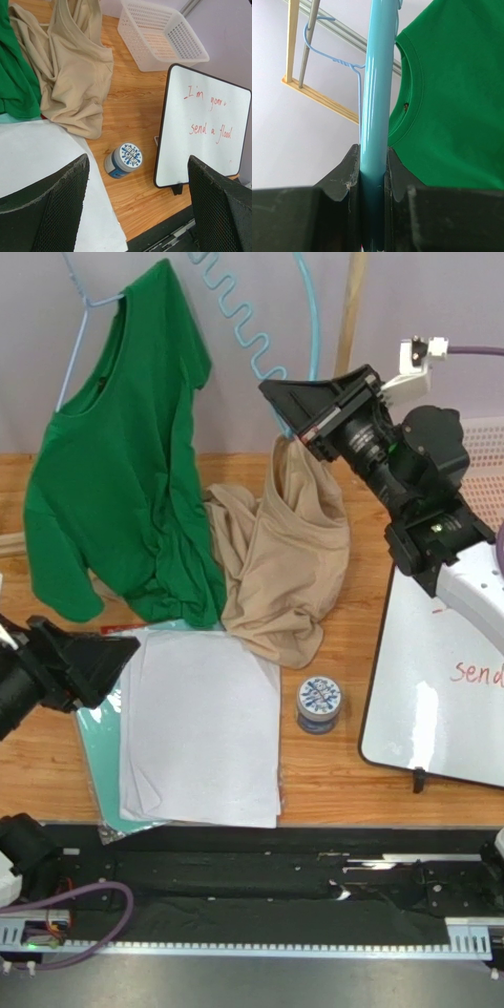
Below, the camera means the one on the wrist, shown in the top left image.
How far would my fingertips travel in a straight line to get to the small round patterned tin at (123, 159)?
35.0 centimetres.
